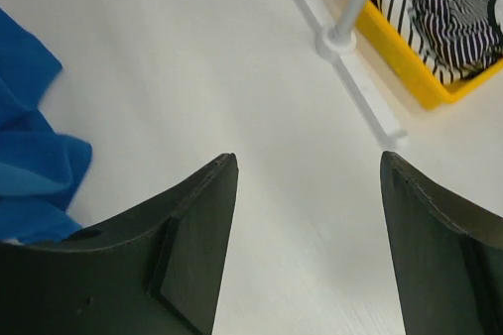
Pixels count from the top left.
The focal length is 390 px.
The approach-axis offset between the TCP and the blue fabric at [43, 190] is 8.5 cm.
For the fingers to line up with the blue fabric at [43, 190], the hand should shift 23.7 cm to the left.
